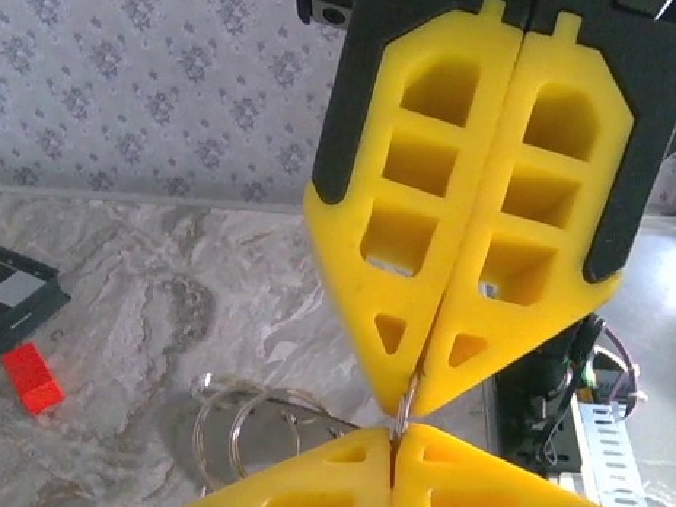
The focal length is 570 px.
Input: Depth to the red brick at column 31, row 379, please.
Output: Approximately 0.533 m
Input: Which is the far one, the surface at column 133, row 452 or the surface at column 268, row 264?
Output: The surface at column 268, row 264
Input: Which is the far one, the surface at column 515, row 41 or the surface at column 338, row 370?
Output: The surface at column 338, row 370
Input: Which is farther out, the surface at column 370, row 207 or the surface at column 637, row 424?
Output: The surface at column 637, row 424
